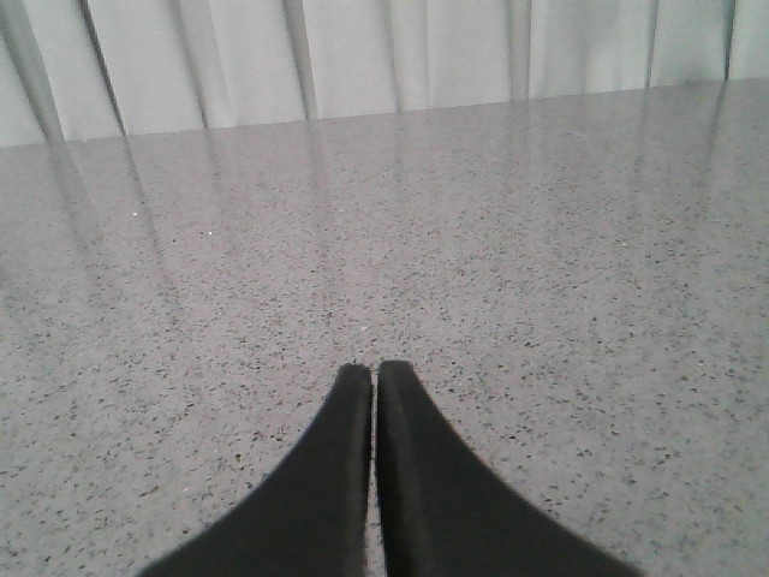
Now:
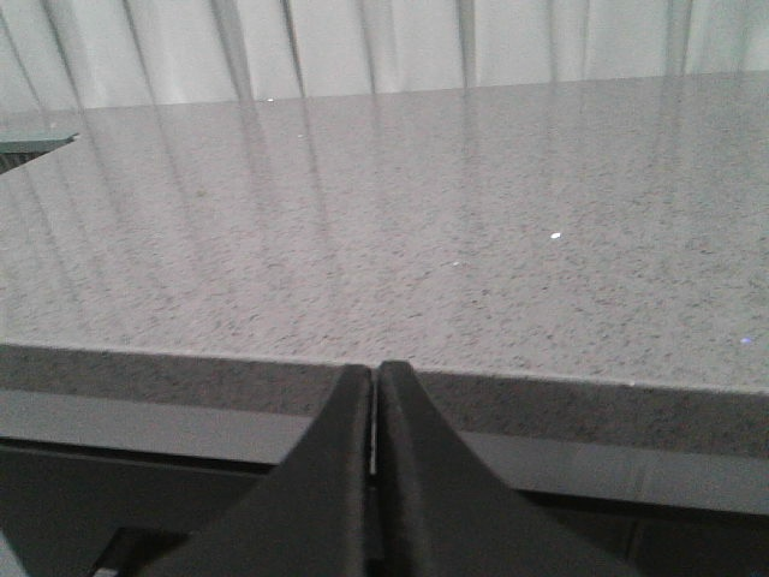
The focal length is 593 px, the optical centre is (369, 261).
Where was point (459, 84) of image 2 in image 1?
[299, 116]
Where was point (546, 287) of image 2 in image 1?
hidden
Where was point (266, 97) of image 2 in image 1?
[78, 137]
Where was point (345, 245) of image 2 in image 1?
[99, 360]
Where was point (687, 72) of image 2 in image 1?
[531, 96]
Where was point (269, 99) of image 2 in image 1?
[83, 139]
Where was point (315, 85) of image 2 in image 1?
[135, 120]
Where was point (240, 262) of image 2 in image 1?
out of view
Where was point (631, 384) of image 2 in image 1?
out of view
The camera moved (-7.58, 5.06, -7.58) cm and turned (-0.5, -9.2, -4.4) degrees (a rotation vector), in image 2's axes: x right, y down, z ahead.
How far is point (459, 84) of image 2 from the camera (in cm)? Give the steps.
In image 1: (299, 116)
Lens distortion: small
Corrected for the turn = (299, 116) rotated by (0.5, 9.2, 4.4) degrees = (406, 110)
Shift in x = 406 - 459 = -53 px
Pixels from centre = 406 - 369 = 37 px
Depth = (focal length * move right - pixels from centre * move ahead) / shift = (593 * (-7.58) - 37 * (-7.58)) / (-53) = (-4494.94 - (-280.46)) / (-53) = -4214.48 / (-53) = 79.5 cm
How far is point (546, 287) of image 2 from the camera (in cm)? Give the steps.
In image 1: hidden, so can't triangulate
Estimated depth ≈ 33.1 cm
